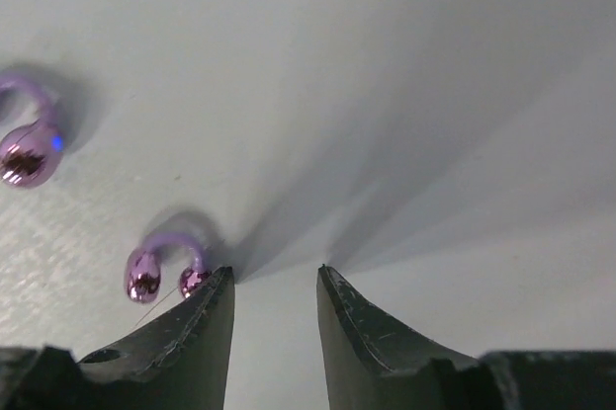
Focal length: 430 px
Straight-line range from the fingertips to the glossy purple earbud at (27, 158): 8.3 cm.
